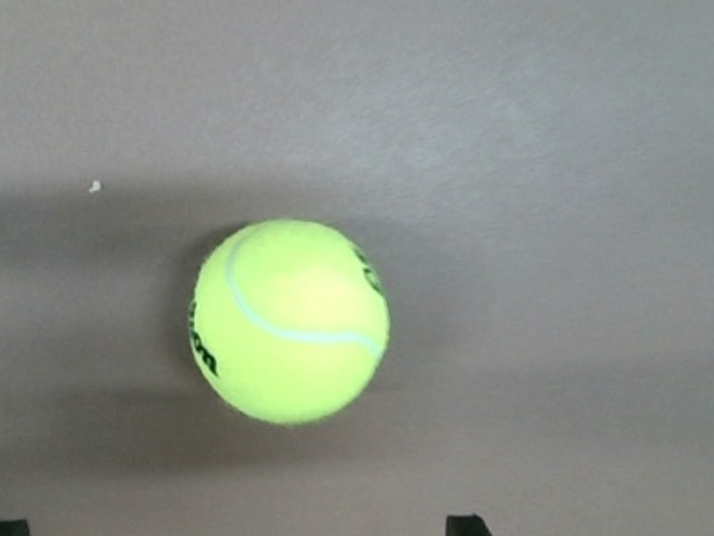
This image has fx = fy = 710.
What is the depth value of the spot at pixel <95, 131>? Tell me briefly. The depth is 0.260 m.
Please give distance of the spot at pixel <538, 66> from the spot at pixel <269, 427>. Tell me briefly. Around 0.175 m.
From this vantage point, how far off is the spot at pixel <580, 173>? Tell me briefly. The spot at pixel <580, 173> sits about 0.283 m away.
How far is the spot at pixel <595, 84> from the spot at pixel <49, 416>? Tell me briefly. approx 0.250 m
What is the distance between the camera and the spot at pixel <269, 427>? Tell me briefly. Depth: 0.281 m.
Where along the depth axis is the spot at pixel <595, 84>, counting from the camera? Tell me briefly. Roughly 0.279 m.
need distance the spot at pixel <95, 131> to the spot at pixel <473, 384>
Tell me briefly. approx 0.178 m
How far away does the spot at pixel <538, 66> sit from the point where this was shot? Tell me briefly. That's 0.276 m.
